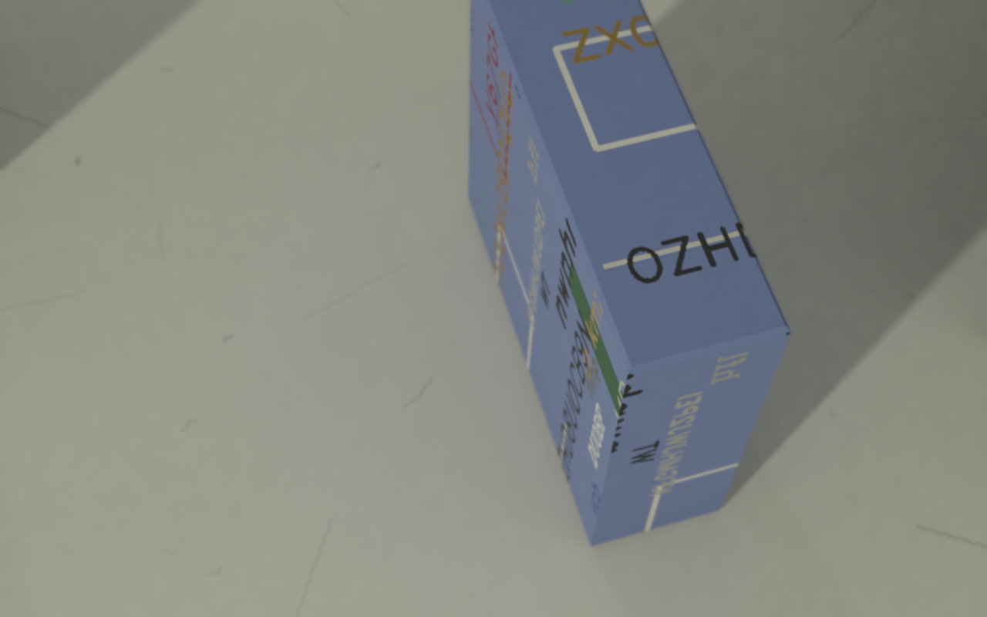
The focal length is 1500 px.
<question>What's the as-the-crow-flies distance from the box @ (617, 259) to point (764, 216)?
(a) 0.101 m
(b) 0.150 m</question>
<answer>(a) 0.101 m</answer>
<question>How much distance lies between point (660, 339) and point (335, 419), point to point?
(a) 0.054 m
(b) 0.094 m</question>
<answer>(b) 0.094 m</answer>
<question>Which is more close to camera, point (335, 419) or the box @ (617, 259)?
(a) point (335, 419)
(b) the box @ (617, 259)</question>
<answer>(b) the box @ (617, 259)</answer>
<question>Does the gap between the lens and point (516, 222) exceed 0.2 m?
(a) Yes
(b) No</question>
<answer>(a) Yes</answer>
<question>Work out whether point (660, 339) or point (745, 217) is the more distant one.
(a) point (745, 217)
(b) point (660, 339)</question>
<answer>(a) point (745, 217)</answer>
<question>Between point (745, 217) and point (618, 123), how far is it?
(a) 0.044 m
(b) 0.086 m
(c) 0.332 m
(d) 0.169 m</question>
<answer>(b) 0.086 m</answer>
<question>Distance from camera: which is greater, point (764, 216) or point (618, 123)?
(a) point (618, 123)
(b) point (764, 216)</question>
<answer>(b) point (764, 216)</answer>
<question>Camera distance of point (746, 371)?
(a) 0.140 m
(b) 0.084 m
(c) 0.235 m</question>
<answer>(c) 0.235 m</answer>
